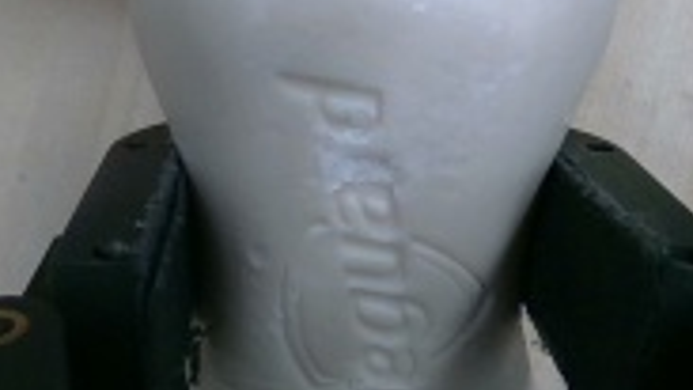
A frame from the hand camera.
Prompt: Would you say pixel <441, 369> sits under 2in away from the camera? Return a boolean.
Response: false

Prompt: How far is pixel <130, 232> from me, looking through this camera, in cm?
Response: Maybe 7.3cm.

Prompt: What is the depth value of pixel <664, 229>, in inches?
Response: Around 3.0in.

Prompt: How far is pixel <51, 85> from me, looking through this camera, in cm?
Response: 16.9cm from the camera.

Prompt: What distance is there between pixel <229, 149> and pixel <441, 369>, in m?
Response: That's roughly 0.032m.

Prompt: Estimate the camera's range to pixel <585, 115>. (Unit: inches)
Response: The depth is 6.8in.

